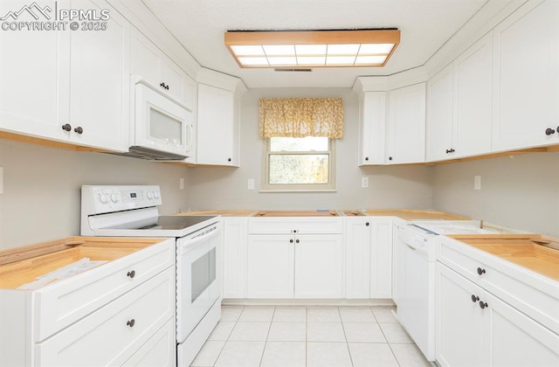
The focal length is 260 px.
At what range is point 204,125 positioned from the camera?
2.62m

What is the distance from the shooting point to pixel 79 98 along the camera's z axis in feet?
3.99

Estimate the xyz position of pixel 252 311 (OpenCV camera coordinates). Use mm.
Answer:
(-258, 1239, 2492)

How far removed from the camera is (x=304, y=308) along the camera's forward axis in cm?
256

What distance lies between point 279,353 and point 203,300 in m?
0.68

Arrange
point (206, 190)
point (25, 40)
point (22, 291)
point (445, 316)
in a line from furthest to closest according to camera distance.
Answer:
1. point (206, 190)
2. point (445, 316)
3. point (25, 40)
4. point (22, 291)

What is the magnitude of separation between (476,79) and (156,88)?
2166mm

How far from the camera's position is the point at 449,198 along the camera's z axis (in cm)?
264

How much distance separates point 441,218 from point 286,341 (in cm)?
177

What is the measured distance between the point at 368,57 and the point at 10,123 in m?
2.22

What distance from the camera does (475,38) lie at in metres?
1.78

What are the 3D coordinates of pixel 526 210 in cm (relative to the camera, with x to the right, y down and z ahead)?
(161, 17, 168)

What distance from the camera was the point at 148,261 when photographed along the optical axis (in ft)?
4.43

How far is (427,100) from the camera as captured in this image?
2.48 metres

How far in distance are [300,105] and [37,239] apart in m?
2.55

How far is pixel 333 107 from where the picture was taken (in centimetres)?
300

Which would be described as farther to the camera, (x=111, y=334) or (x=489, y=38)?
(x=489, y=38)

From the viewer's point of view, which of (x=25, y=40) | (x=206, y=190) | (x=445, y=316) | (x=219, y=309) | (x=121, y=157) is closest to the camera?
(x=25, y=40)

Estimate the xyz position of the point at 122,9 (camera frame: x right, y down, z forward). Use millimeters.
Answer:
(-912, -1014, 1498)

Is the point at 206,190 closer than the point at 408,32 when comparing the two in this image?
No

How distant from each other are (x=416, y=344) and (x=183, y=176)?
2.68m

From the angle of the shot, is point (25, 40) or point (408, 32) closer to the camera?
point (25, 40)

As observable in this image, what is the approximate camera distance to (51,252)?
131cm
